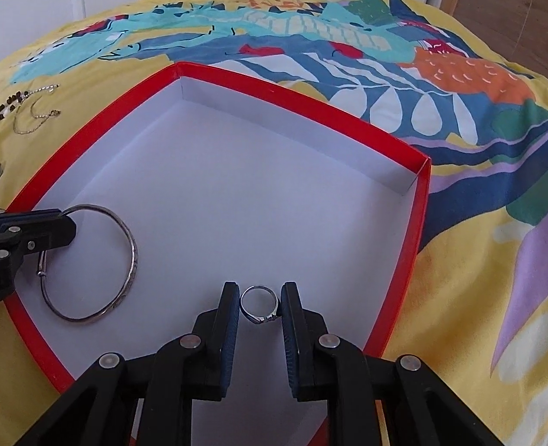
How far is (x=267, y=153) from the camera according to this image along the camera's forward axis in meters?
0.176

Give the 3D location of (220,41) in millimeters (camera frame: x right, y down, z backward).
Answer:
(-77, -270, -325)

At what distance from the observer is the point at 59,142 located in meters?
0.173

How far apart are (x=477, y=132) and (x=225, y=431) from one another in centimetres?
34.9

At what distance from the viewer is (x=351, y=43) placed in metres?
0.386

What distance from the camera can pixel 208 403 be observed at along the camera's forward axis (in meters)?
0.092

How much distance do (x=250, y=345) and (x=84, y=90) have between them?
32.6 cm

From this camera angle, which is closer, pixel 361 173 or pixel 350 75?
pixel 361 173

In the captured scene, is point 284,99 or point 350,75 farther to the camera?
point 350,75

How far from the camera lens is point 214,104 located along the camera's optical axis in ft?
0.639

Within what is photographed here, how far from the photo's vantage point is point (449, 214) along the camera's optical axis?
149 mm

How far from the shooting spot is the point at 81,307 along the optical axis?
0.350 ft

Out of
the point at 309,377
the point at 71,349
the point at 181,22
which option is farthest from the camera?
the point at 181,22

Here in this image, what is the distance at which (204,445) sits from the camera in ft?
0.262

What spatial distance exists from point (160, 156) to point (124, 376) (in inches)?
5.87

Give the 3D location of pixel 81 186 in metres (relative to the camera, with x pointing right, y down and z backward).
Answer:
(-0.135, -0.026, -0.151)

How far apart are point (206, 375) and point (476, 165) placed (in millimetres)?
262

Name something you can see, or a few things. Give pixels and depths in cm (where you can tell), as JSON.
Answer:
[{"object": "wooden headboard", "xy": [523, 18]}, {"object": "thin silver bangle", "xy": [134, 261]}, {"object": "small silver ring", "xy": [261, 289]}, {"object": "red box", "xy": [420, 196], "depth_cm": 13.8}]
